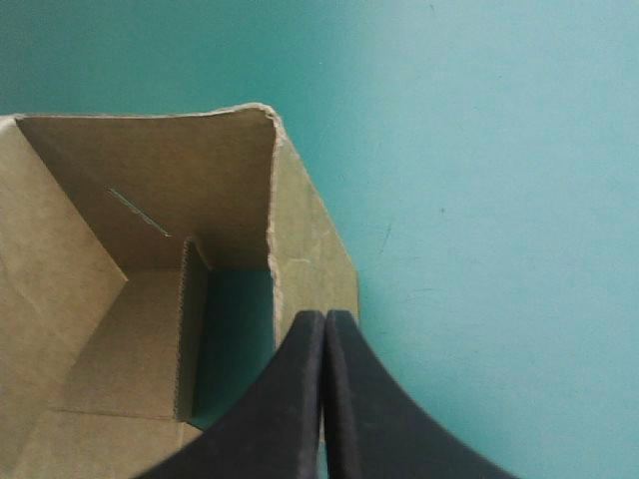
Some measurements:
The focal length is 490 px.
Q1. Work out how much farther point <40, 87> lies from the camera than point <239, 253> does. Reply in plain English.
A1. By about 0.127 m.

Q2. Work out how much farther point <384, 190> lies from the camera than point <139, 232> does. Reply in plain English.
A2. By about 0.047 m.

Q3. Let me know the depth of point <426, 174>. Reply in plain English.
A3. Maybe 0.341 m.

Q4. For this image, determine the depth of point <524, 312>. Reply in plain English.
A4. 0.297 m from the camera.

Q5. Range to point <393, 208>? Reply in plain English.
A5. Estimated at 0.337 m.

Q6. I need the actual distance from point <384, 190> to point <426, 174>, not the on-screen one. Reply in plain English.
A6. Straight line: 0.031 m.

